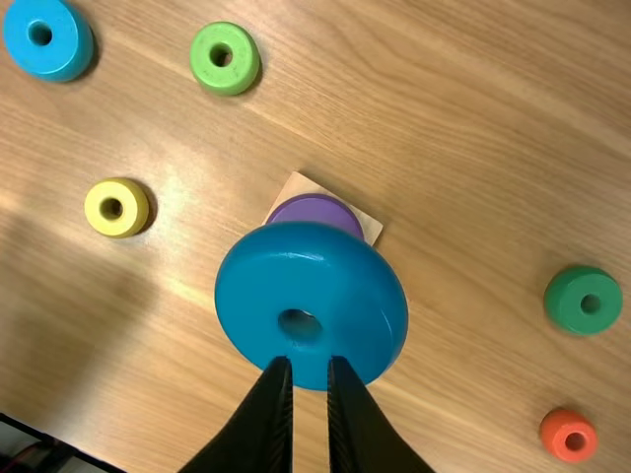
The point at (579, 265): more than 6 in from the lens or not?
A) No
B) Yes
B
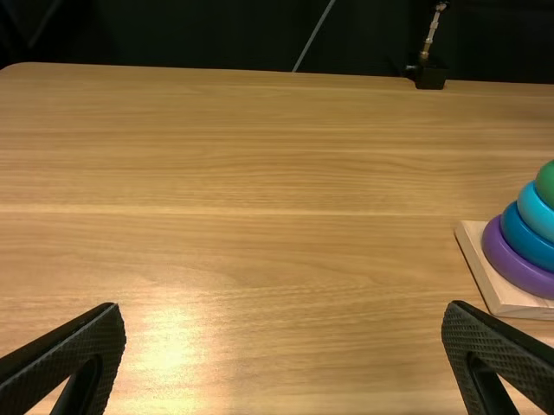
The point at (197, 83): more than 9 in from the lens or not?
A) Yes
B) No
A
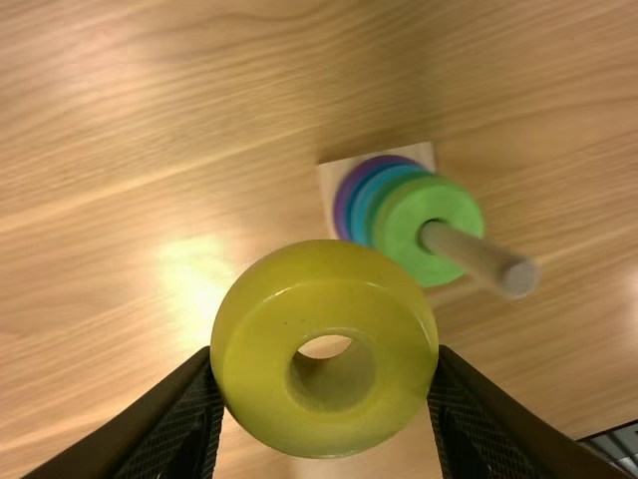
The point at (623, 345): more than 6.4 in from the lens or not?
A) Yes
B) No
A
